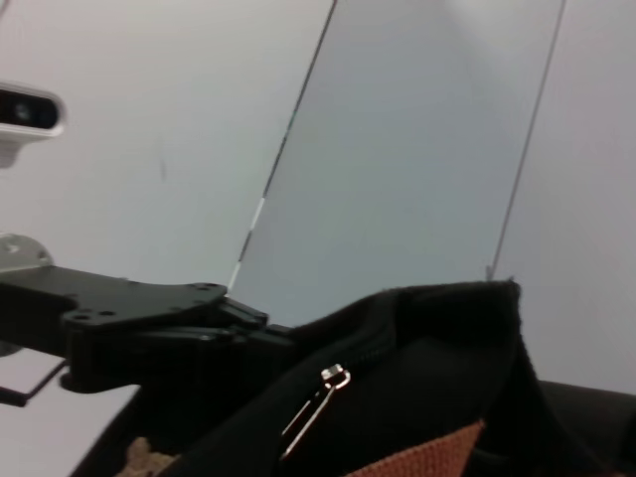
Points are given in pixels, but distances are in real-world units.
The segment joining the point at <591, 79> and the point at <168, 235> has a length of 22.6 inches.
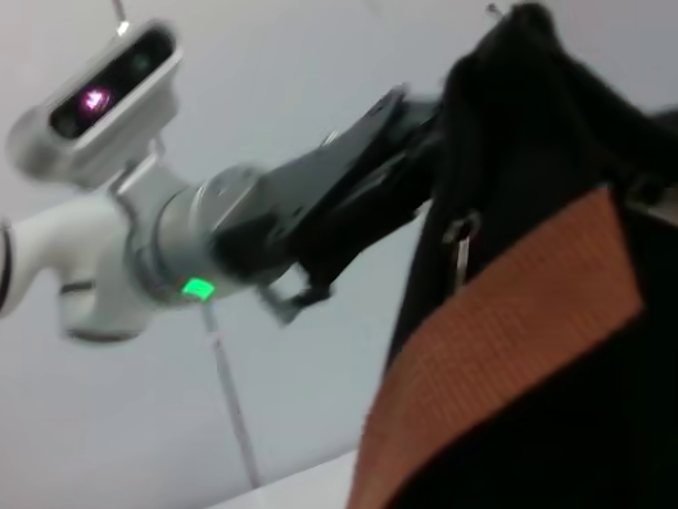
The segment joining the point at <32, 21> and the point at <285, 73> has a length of 9.7 inches.
